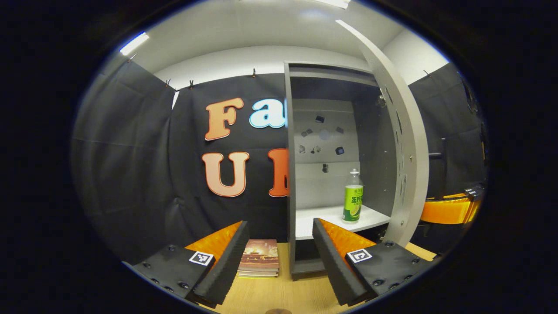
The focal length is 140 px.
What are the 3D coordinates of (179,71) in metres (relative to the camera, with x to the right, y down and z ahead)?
(-1.120, -1.112, 0.961)

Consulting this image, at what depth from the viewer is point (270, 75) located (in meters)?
0.886

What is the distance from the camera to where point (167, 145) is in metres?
0.728

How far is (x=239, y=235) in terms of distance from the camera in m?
0.112

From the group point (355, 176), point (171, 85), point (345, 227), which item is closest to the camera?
point (345, 227)

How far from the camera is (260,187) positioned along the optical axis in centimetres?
76.5

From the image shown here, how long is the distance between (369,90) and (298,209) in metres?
0.699

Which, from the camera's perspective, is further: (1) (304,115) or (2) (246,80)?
(2) (246,80)

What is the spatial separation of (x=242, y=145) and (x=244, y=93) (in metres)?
0.442

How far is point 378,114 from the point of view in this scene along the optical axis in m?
0.425

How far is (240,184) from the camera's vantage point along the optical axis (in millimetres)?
770

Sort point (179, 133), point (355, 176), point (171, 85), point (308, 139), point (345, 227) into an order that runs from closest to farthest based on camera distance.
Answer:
1. point (345, 227)
2. point (355, 176)
3. point (308, 139)
4. point (179, 133)
5. point (171, 85)

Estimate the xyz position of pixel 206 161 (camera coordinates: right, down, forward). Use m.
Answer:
(-0.450, 0.022, 0.791)

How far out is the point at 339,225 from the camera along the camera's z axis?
370mm

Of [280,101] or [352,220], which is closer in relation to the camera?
[352,220]

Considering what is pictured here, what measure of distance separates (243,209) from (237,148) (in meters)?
0.420

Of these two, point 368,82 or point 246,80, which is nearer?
point 368,82

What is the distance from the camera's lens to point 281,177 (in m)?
0.751

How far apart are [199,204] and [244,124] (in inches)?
27.18

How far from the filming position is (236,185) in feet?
2.535

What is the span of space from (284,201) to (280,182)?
0.436 feet

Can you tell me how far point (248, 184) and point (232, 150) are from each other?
0.808ft

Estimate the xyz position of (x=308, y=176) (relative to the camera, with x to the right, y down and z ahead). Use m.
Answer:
(0.146, 0.099, 0.648)
